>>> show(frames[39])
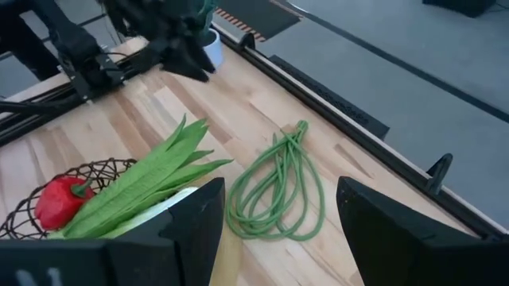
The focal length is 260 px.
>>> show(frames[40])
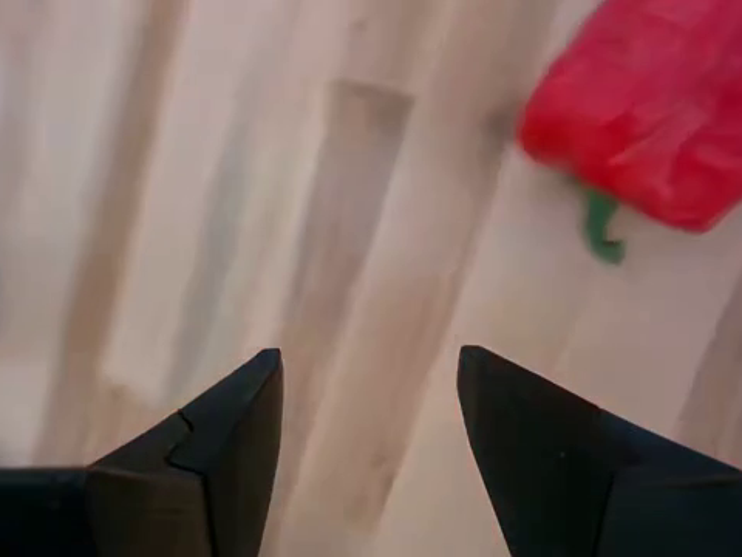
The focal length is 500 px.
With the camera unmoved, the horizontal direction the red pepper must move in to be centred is left.
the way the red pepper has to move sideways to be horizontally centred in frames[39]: right.
